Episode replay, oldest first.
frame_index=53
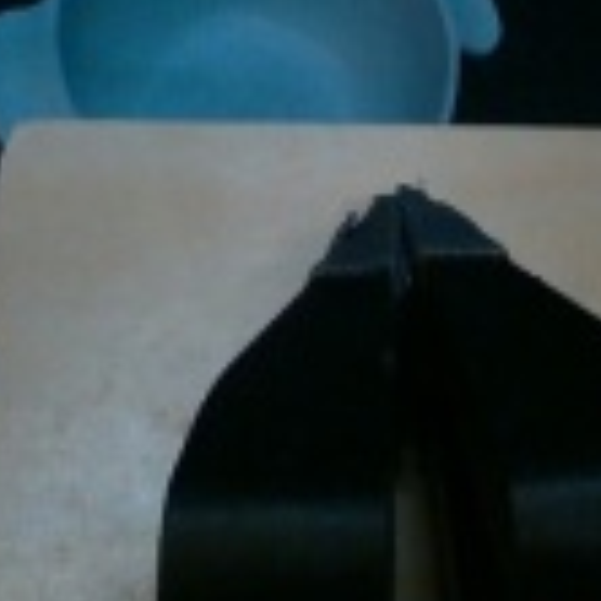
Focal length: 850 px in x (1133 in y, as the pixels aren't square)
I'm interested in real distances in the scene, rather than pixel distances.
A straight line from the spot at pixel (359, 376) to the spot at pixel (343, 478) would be 1.5 centimetres long.
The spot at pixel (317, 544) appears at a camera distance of 7.5 centimetres.
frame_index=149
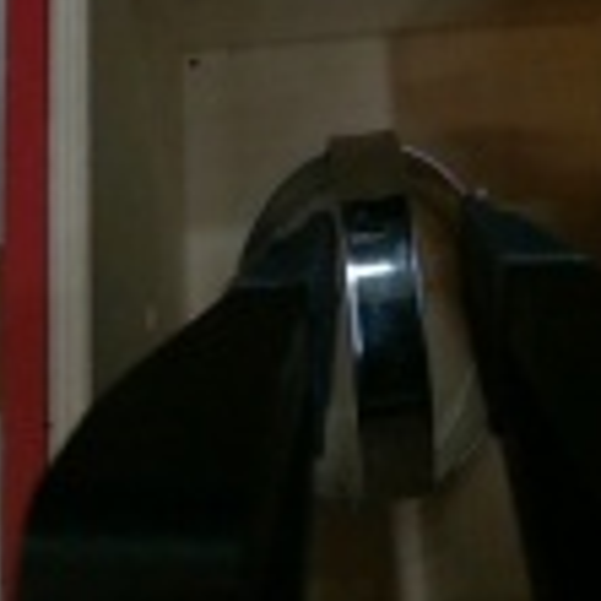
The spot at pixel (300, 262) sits 11.6 centimetres from the camera.
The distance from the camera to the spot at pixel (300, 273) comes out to 11.3 centimetres.
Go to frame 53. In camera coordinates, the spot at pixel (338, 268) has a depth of 11.4 centimetres.
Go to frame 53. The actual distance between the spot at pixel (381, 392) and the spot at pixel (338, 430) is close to 0.8 centimetres.
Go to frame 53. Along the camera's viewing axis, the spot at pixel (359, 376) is 9.2 centimetres out.
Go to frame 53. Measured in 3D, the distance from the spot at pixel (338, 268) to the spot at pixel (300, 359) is 2.1 centimetres.
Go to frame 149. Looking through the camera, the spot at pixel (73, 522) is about 7.7 centimetres away.
